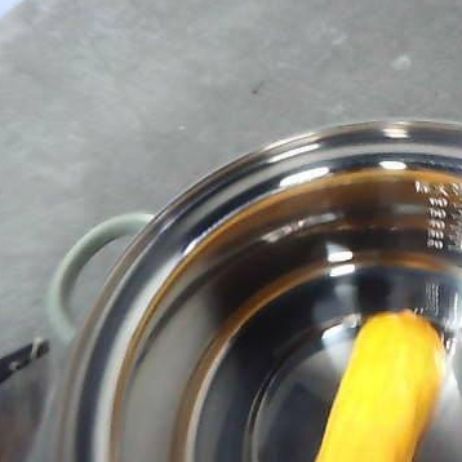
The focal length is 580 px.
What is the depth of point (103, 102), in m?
0.533
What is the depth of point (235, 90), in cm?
50.4
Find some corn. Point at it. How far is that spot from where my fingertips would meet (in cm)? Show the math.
Where the fingertips would meet: at (259, 355), depth: about 13.4 cm
Corn: at (376, 432), depth: about 23.7 cm
Ahead = object depth - fingertip depth = 23.7 - 13.4 = 10.3 cm
Right of the fingertips: about 4.7 cm
Down from the fingertips: about 5.1 cm
Distance = sqrt(ahead^2 + right^2 + down^2) = sqrt(10.3^2 + 4.7^2 + 5.1^2) = 12.4 cm
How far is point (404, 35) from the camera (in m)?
0.494
